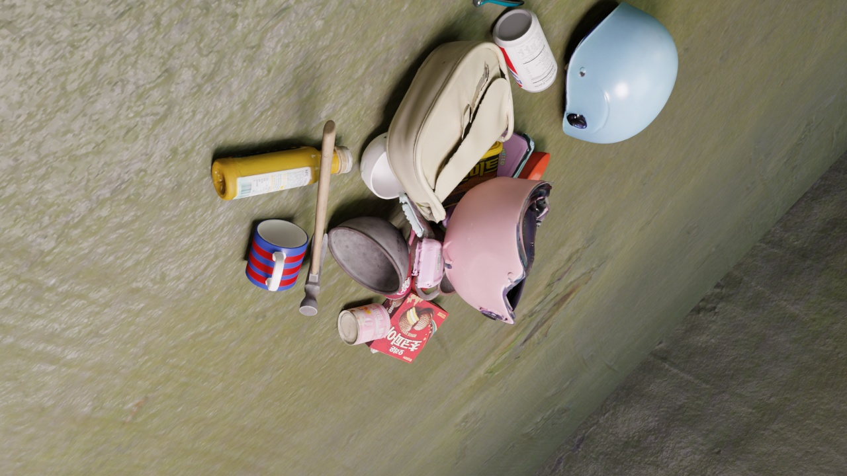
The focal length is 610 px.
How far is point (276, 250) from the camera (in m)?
0.822
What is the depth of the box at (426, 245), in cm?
96.3
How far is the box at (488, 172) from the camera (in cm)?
113.0
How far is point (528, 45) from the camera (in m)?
0.920
